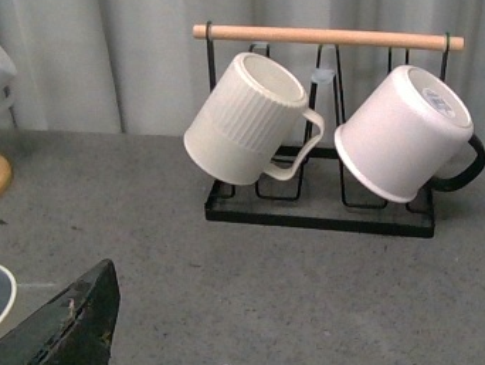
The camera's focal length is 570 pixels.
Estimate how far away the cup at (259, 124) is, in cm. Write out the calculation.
Actual size: about 11.3 cm
Edges: (223, 179), (292, 75)
Size in the image = sqrt((292 - 223)^2 + (179 - 75)^2) = 125 px
Depth = focal length * actual size / size in the image = 570 * 11.3 / 125 = 51.5 cm
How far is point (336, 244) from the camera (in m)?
0.533
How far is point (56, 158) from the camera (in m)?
0.667
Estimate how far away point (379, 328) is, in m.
0.446
